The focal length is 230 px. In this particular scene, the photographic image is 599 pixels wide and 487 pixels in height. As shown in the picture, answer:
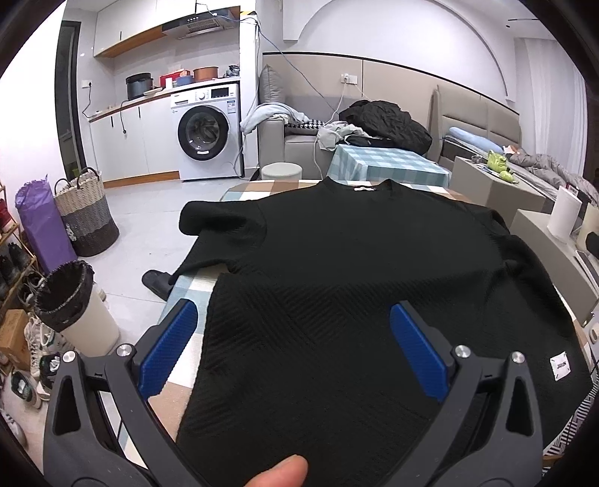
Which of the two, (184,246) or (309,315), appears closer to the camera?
(309,315)

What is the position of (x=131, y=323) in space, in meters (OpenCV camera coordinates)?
(-0.710, 0.391, 0.809)

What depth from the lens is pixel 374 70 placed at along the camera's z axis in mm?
2071

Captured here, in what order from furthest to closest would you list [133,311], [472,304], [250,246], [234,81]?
[234,81]
[133,311]
[250,246]
[472,304]

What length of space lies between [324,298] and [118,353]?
0.801 feet

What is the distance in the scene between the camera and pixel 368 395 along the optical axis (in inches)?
7.30

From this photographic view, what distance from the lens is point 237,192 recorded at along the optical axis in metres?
0.64

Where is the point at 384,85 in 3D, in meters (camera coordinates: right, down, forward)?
(1.116, -1.787, 2.165)

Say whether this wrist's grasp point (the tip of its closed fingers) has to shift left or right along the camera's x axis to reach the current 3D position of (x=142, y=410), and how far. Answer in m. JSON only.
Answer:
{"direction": "left", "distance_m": 0.040}

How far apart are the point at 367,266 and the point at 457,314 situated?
0.17 m

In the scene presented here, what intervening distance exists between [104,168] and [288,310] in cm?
317.5

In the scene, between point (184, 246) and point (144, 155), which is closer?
point (184, 246)

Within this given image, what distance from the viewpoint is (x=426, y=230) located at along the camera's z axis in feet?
1.48

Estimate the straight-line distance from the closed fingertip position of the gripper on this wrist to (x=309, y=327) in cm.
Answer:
14.7

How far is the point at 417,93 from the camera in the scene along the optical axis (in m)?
2.17

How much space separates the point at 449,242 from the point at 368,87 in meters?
2.56

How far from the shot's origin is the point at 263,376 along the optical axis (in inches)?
8.40

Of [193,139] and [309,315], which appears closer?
[309,315]

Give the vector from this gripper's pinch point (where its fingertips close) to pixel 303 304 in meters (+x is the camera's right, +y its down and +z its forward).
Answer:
(0.016, 0.048, 0.143)

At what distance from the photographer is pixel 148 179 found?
227.4 cm

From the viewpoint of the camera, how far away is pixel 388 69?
2041mm

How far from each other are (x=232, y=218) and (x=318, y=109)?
2361 mm

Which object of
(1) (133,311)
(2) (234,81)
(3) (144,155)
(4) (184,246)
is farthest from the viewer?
(3) (144,155)

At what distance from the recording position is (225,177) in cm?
221.5

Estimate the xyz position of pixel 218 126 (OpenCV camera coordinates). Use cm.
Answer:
(-65.7, -100.1, 188.7)

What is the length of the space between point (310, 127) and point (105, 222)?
1.84 metres

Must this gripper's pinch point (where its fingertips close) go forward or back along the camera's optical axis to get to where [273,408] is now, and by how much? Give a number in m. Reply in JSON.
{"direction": "forward", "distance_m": 0.052}
